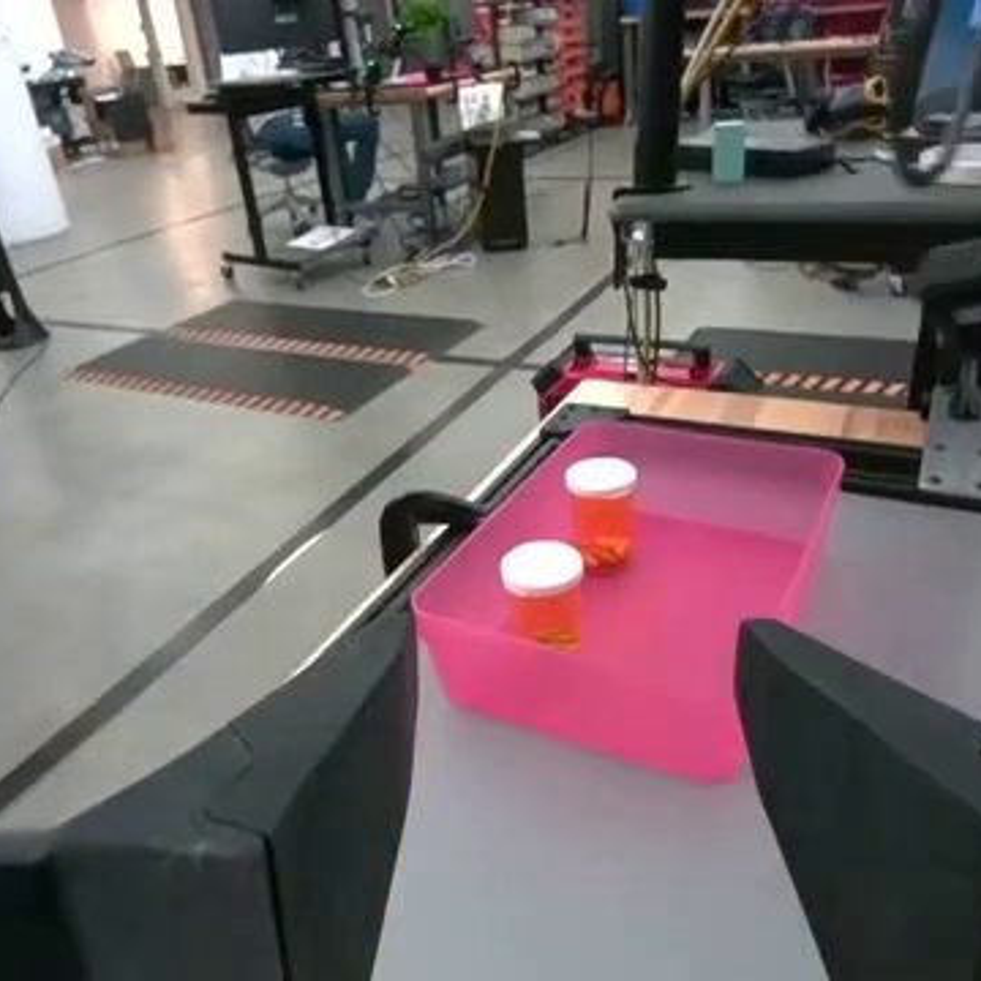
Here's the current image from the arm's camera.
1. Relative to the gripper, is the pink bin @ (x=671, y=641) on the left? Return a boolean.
False
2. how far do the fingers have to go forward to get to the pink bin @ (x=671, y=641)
Around 36.2 cm
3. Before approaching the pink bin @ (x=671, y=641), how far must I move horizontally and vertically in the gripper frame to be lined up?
Right: 8.9 cm, then down: 20.0 cm
